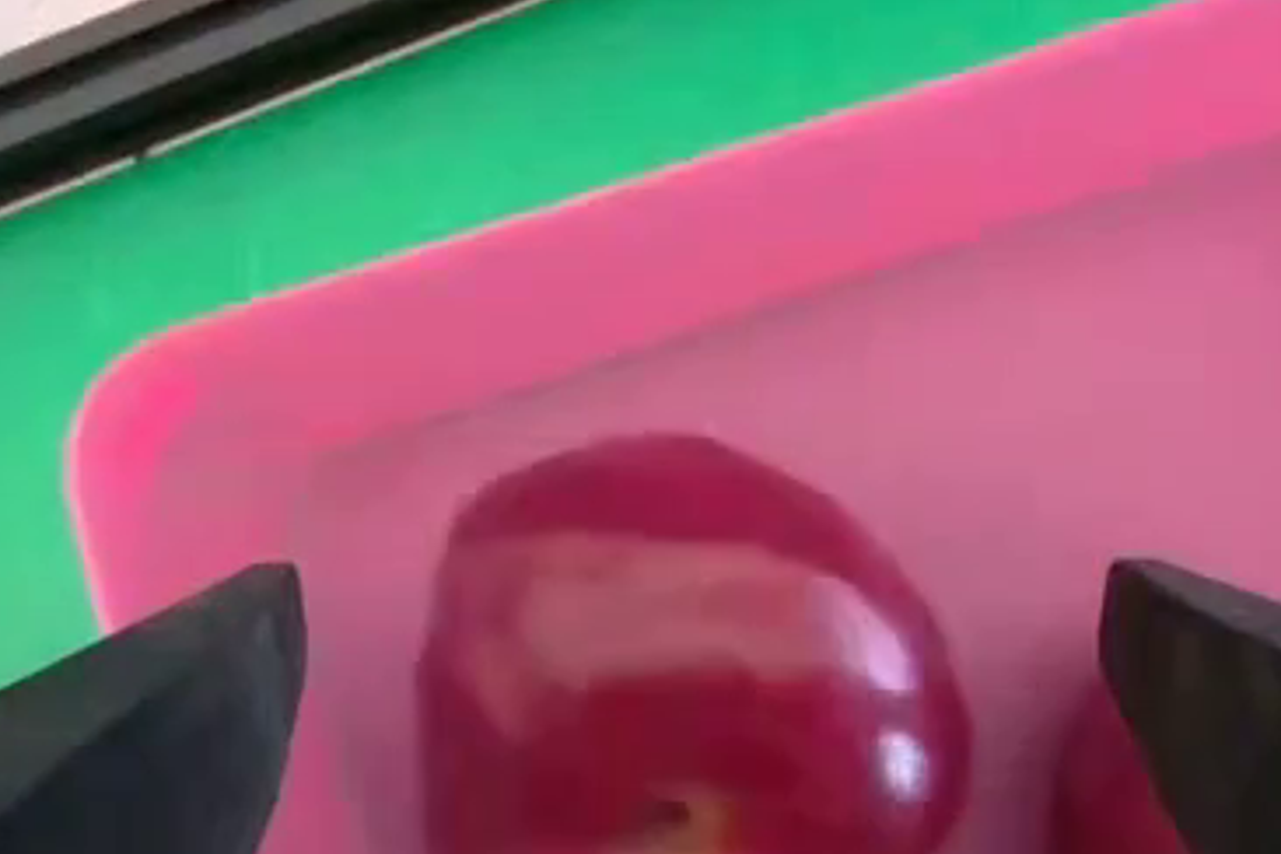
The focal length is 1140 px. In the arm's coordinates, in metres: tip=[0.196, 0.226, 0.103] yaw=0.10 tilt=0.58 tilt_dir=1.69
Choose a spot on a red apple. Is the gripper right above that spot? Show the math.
Red apple: pixel (694, 719)
Where the gripper would land: (661, 666)
Error right in the image ≈ 0.002 m
Error up in the image ≈ -0.008 m
Image right, in the arm's axes = (cos(yaw), sin(yaw)) = (cos(0.10), sin(0.10)) = (0.995, 0.100)
Image up, in the arm's axes = (-sin(yaw), cos(yaw)) = (-0.100, 0.995)
Move = error right · image right + error up · image up = 0.002 · (0.995, 0.100) + (-0.008) · (-0.100, 0.995) = (0.003, -0.008) m
Target = tip + move = (0.196, 0.226) + (0.003, -0.008) = (0.199, 0.218) m
Length of the move = √(0.003² + (-0.008)²) = 0.009 m
Lined up (within 0.02 m)? 0.009 < 0.02, so yes
